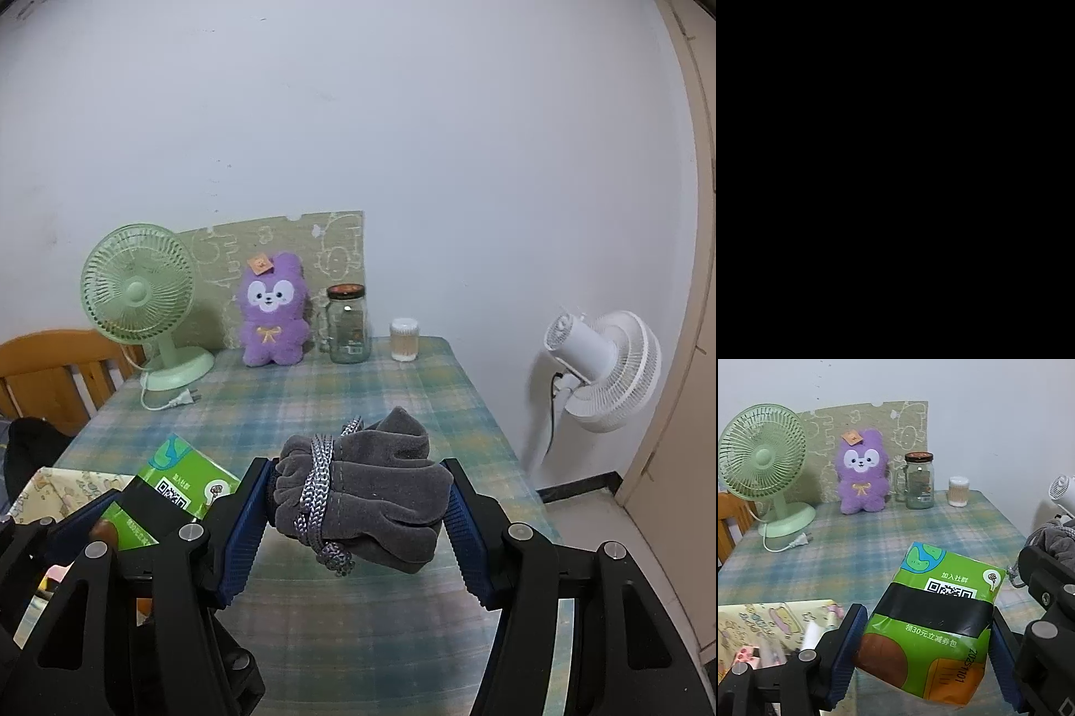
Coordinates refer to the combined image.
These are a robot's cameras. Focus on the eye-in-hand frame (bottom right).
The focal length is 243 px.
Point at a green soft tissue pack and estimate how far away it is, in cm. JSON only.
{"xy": [936, 625], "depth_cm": 9.9}
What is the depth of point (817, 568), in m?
0.433
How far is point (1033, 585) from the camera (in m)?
0.097
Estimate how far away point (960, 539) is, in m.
0.511
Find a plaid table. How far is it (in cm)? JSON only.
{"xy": [856, 555], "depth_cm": 46.7}
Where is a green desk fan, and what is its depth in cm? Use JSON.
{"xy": [766, 467], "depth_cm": 40.7}
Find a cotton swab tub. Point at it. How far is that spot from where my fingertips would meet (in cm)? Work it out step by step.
Where the fingertips would meet: pixel (921, 609), depth ≈ 13.1 cm
Cotton swab tub: pixel (958, 491), depth ≈ 62.9 cm
Forward = object depth - fingertip depth = 62.9 - 13.1 = 49.8 cm
Right of the fingertips ≈ 9.6 cm
Down from the fingertips ≈ -18.1 cm
Total distance = sqrt(forward^2 + right^2 + down^2) = sqrt(49.8^2 + 9.6^2 + (-18.1)^2) = 53.8 cm
